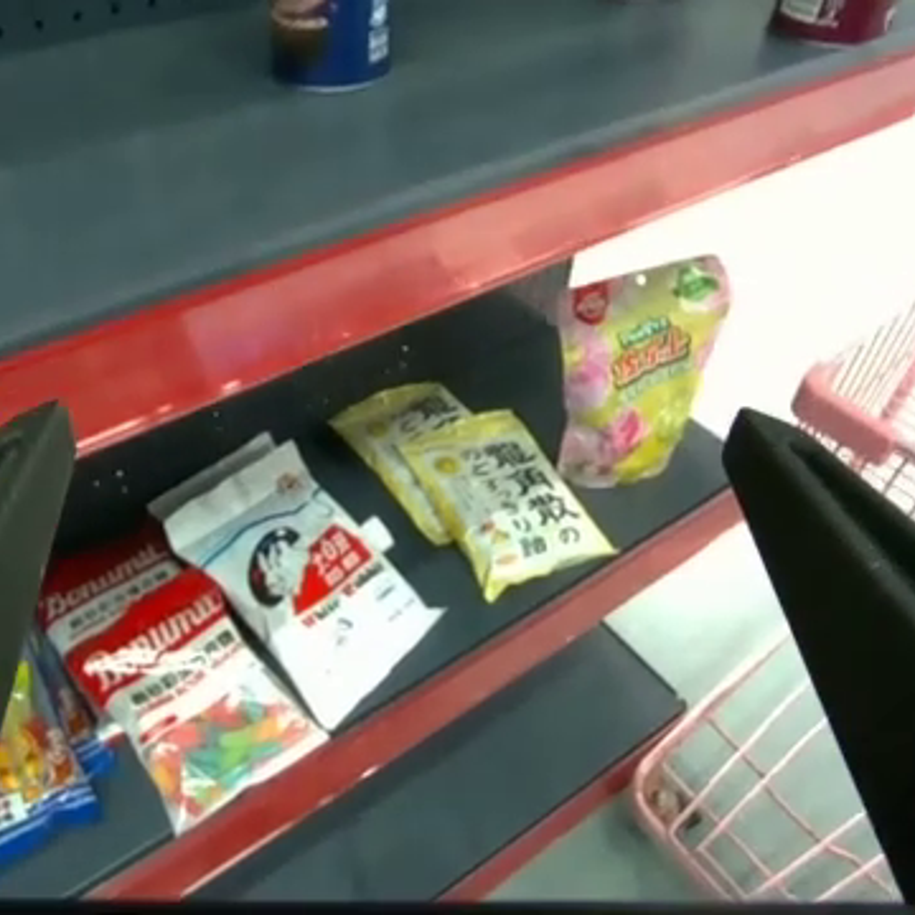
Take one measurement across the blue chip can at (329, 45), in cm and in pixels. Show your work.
Physical size ~ 6.1 cm
Edge pixels: (273, 45), (387, 45)
Apparent size = 387 - 273 = 114 px
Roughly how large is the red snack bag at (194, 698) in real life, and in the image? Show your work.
Physical size ~ 16.1 cm
Edge pixels: (133, 606), (251, 784)
Apparent size = sqrt((251 - 133)**2 + (784 - 606)**2) = 214 px
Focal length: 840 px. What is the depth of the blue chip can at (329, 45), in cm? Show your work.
Depth = focal length * physical size / apparent size = 840 * 6.1 / 114 = 44.9 cm
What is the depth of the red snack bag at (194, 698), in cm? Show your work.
Depth = focal length * physical size / apparent size = 840 * 16.1 / 214 = 63.2 cm
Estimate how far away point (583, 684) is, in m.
1.046
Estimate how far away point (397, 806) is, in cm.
94.8
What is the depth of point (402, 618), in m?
0.671
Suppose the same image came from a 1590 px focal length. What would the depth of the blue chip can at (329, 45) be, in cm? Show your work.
Depth = focal length * physical size / apparent size = 1590 * 6.1 / 114 = 85.1 cm
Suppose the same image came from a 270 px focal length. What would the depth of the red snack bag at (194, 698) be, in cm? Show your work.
Depth = focal length * physical size / apparent size = 270 * 16.1 / 214 = 20.3 cm
